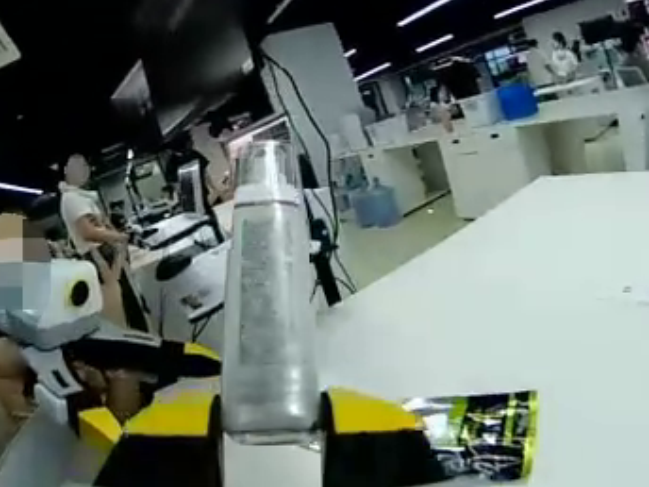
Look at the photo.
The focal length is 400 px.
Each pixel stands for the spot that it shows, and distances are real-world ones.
* **Distance (the spot at pixel (559, 408), the spot at pixel (449, 144)):** 9 ft
* **Distance (the spot at pixel (438, 419), the spot at pixel (427, 165)):** 12 ft
* **Distance (the spot at pixel (474, 40), the spot at pixel (383, 80)):** 6 ft
* **sensor-to-spot at pixel (427, 165) distance:** 13 ft
